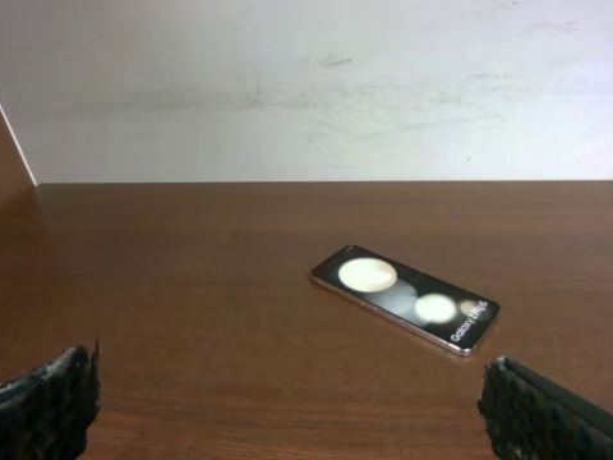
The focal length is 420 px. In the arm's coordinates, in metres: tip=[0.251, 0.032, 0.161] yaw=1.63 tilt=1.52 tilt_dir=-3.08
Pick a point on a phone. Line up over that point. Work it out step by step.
Phone: at (446, 313)
Where the gripper would land: below the image
Gap right in the image ≈ 0.113 m
Gap up in the image ≈ 0.210 m
Image right, in the arm's axes = (cos(yaw), sin(yaw)) = (cos(1.63), sin(1.63)) = (-0.059, 0.998)
Image up, in the arm's axes = (-sin(yaw), cos(yaw)) = (-0.998, -0.059)
Move = gap right × image right + gap up × image up = 0.113 × (-0.059, 0.998) + 0.210 × (-0.998, -0.059) = (-0.216, 0.100) m
New position = tip + move = (0.251, 0.032) + (-0.216, 0.100) = (0.035, 0.132) m
Distance to move = √((-0.216)² + 0.100²) = 0.238 m
Lined up before moving (within 0.02 m)? 0.238 ≥ 0.02, so no
